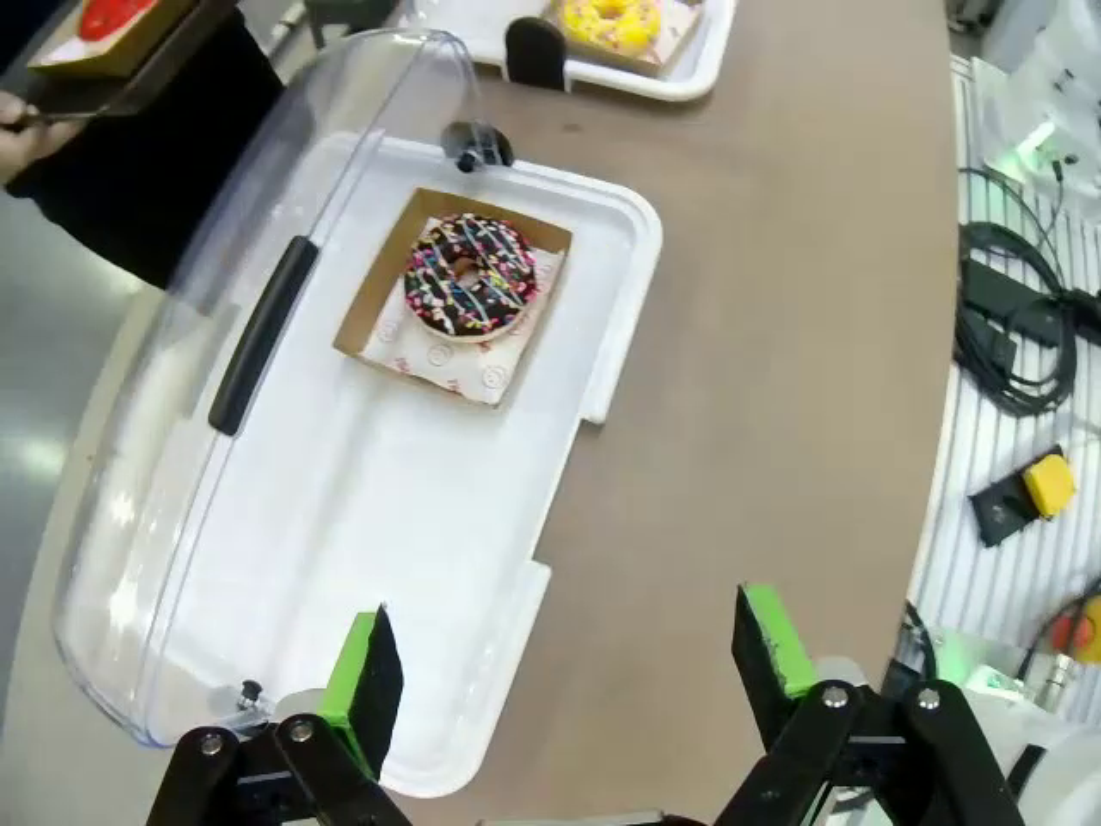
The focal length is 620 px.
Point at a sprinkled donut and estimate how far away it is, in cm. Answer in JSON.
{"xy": [472, 284], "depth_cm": 41.5}
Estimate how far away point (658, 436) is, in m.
0.426
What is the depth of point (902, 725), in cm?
8.4
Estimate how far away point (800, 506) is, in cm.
40.8
